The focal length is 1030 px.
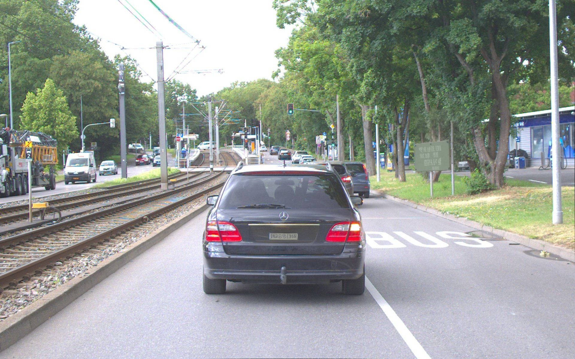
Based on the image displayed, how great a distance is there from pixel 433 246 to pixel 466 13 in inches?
667

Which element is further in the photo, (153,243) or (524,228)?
(524,228)

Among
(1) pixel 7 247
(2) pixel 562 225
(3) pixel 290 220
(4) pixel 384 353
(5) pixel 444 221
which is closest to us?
(4) pixel 384 353

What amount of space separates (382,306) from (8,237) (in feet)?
36.2

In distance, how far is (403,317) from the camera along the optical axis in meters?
9.98

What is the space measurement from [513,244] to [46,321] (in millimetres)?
11312

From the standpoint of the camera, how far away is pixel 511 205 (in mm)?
26929

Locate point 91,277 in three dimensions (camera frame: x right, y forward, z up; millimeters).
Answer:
(-2264, 11953, -1172)

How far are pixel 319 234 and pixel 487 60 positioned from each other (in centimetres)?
2437

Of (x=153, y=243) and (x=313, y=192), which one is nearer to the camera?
(x=313, y=192)

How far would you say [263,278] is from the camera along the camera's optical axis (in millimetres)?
10227

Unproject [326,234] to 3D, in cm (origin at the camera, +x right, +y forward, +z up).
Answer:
(41, 1031, -59)

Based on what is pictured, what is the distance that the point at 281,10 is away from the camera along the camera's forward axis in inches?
2601

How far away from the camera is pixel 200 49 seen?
169 feet

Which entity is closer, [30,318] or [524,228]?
[30,318]

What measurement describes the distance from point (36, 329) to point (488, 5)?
24.8m

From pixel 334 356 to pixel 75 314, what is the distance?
10.3 ft

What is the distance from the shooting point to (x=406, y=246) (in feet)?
60.3

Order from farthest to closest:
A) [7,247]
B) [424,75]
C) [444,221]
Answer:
[424,75] → [444,221] → [7,247]

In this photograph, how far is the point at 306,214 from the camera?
10.3 m

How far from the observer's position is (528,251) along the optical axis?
17.4 metres

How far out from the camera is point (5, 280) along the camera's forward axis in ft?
42.6

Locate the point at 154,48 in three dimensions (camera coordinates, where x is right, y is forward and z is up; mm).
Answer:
(-6594, 51839, 6383)
